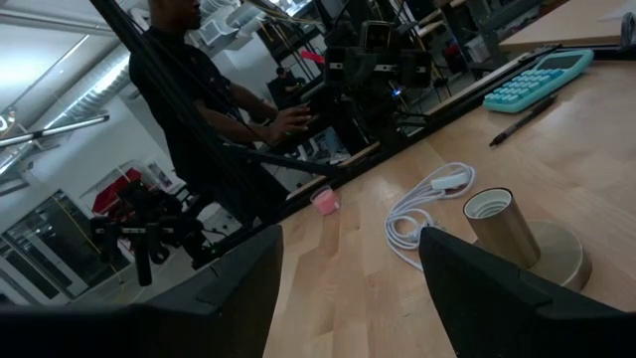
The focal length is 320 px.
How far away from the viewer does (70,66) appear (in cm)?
372.8

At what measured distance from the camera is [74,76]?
3.91 meters

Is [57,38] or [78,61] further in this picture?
[78,61]

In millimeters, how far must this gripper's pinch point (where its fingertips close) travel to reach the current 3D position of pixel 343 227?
492

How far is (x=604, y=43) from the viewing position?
0.63 meters

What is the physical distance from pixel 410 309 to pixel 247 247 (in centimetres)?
29.1

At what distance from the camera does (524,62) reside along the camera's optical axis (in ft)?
2.35

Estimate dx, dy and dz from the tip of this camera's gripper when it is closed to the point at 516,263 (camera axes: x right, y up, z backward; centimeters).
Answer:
(15.5, -5.1, -15.9)

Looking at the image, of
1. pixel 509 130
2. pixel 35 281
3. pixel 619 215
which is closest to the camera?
pixel 619 215

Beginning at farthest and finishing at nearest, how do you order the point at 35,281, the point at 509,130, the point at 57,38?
1. the point at 35,281
2. the point at 57,38
3. the point at 509,130

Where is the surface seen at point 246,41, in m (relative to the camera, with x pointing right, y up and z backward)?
(-1.021, 1.956, -4.519)

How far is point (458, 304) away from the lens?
0.08 m

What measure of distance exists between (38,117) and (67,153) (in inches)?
28.40

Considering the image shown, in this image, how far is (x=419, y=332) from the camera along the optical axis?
0.978ft

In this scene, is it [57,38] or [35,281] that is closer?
[57,38]

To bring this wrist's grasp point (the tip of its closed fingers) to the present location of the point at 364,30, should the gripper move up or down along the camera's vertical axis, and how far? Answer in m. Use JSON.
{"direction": "up", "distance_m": 0.278}

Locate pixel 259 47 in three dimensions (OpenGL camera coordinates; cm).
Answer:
(-84.5, 188.5, -455.3)

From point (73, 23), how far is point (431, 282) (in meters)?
4.21

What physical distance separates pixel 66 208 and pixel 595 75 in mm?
5890

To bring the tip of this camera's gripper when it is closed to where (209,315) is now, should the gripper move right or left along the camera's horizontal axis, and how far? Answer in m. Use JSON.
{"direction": "left", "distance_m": 0.029}

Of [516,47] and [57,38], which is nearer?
[516,47]

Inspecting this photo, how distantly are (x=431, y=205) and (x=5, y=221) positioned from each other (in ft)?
20.26

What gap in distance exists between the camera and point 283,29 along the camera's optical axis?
436.5 centimetres

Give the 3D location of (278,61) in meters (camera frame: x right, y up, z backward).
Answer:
(-0.564, 1.649, -4.455)

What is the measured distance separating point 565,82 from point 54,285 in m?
6.21

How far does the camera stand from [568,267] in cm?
25.0

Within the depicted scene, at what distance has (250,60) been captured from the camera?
15.013ft
